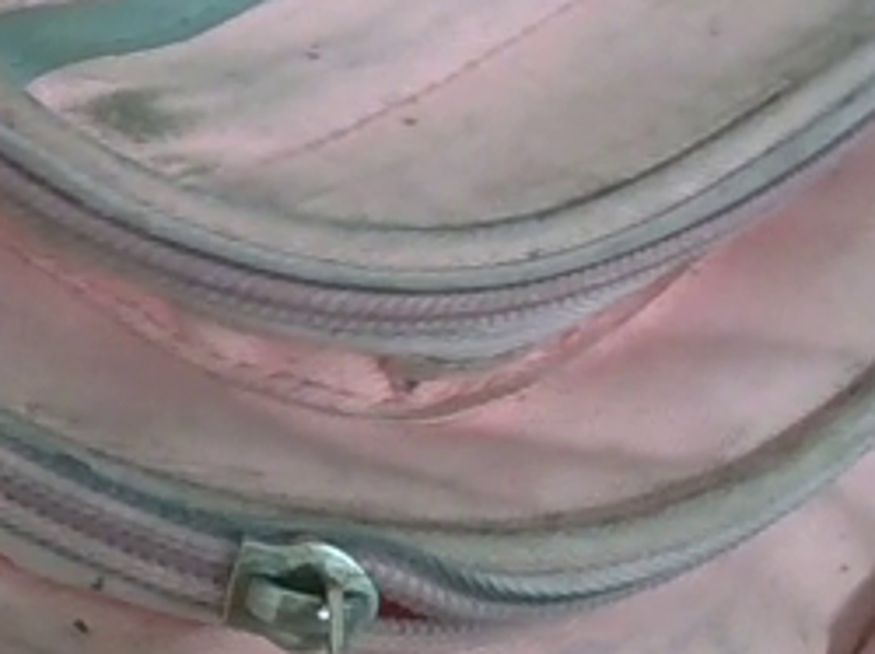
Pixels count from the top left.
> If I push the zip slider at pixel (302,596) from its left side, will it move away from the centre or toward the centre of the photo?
toward the centre
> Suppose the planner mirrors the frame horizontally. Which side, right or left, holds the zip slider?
right
